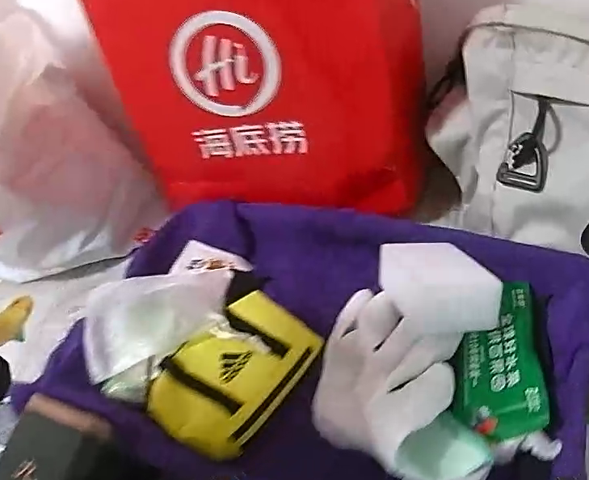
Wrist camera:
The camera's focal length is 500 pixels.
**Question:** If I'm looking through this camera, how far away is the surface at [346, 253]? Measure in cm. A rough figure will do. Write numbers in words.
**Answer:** Thirty-eight centimetres.

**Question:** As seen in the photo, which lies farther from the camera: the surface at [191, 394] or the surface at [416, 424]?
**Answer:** The surface at [191, 394].

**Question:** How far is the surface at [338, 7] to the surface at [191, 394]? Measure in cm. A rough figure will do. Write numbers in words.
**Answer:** Twenty-five centimetres.

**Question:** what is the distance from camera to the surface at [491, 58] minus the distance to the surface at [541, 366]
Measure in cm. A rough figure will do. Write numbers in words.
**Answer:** Six centimetres.

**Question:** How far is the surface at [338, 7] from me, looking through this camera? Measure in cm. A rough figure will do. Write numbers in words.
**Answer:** Twenty-nine centimetres.

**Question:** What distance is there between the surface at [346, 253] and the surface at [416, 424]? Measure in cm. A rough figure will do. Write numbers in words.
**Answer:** Eighteen centimetres.

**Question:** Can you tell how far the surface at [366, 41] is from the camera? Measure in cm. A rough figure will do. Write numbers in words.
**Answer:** Thirty centimetres.

